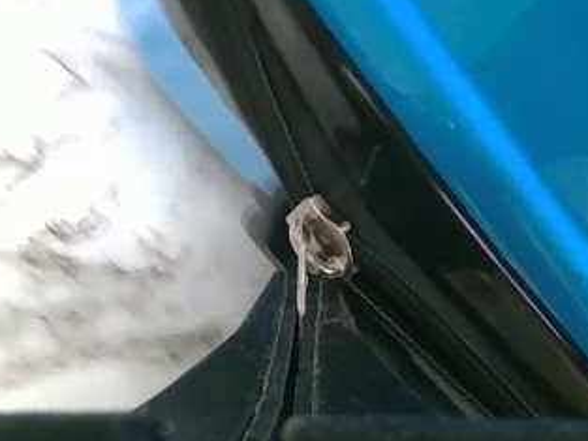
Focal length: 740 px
1. depth from camera for the spot at pixel (119, 83)
In inches, please. Leave out the unit.
9.5
2. Estimate how far from the lens the spot at pixel (277, 349) is. In inches, please. Leave out the unit.
4.1
3. Can you tell how far the spot at pixel (158, 115) is from the camera (inches)? Leave out the unit.
9.7
4. Give the 3D distance separating the spot at pixel (158, 115) and the spot at pixel (194, 426). In inches, please. Leave out the unit.
7.1
5. At what distance from the camera does the spot at pixel (194, 426) appear (inches)? Leave out the unit.
3.0
